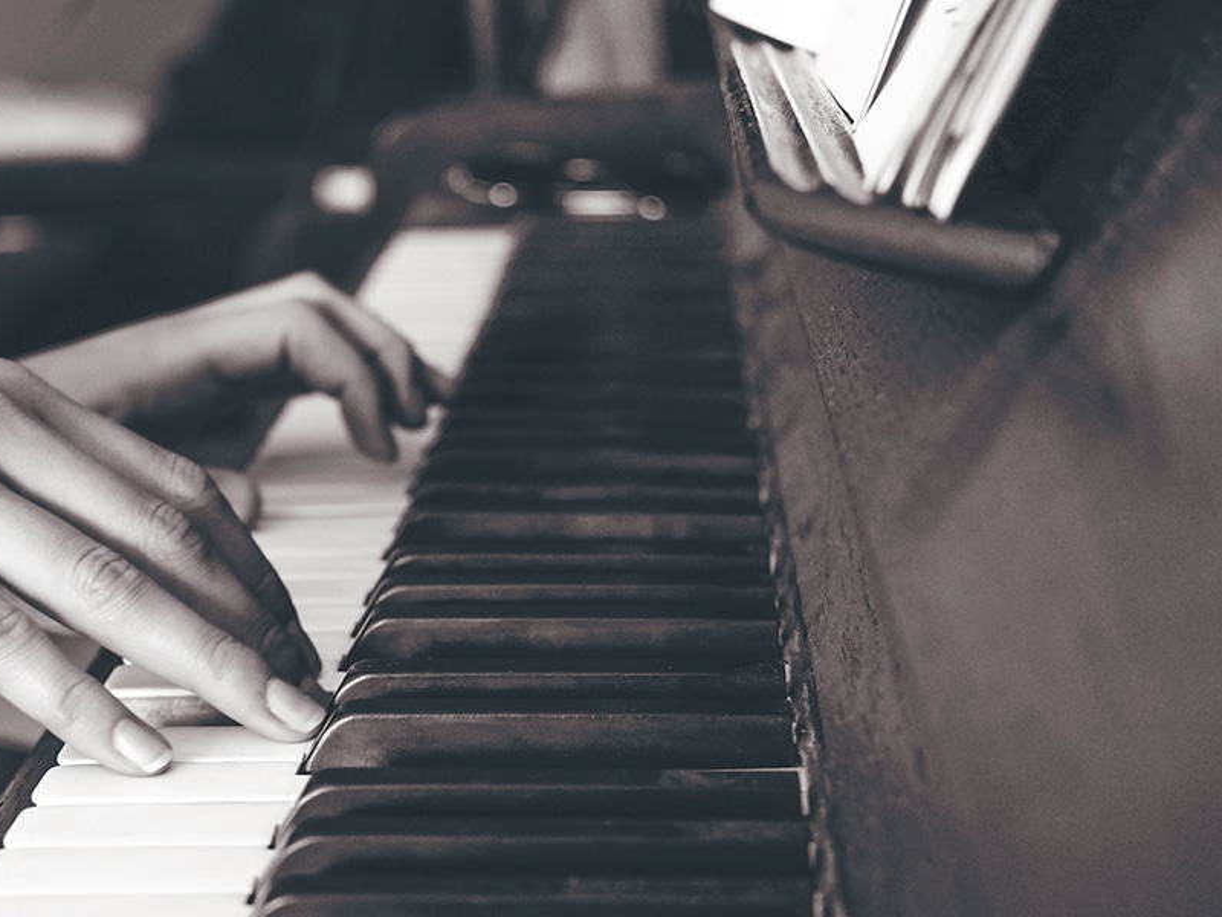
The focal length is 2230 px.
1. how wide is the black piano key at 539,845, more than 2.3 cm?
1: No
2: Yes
1: No
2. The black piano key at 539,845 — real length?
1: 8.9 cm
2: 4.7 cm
1: 8.9 cm
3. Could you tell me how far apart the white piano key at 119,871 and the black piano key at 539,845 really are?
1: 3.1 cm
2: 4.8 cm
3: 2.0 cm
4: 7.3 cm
4: 7.3 cm
